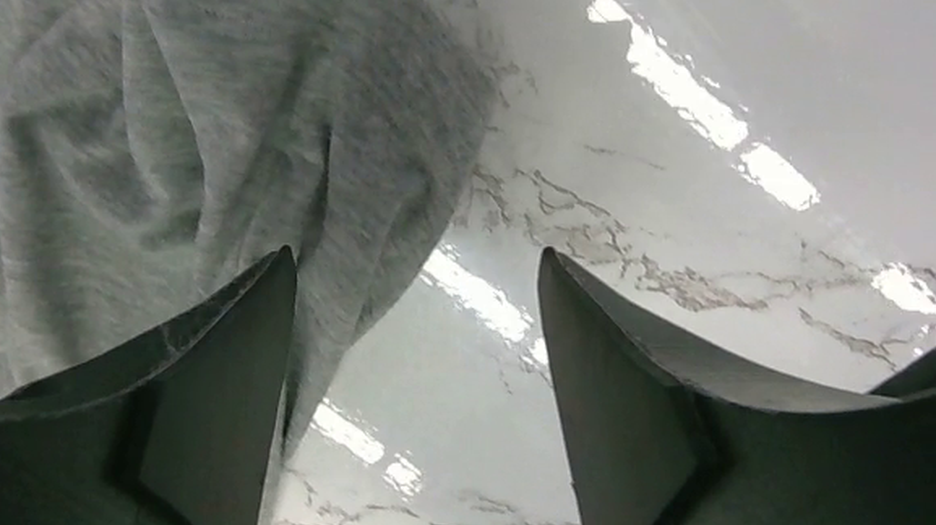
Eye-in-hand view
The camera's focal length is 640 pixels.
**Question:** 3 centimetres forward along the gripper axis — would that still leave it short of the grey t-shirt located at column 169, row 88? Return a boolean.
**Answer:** true

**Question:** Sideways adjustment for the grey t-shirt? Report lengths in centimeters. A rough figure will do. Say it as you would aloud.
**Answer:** six centimetres to the left

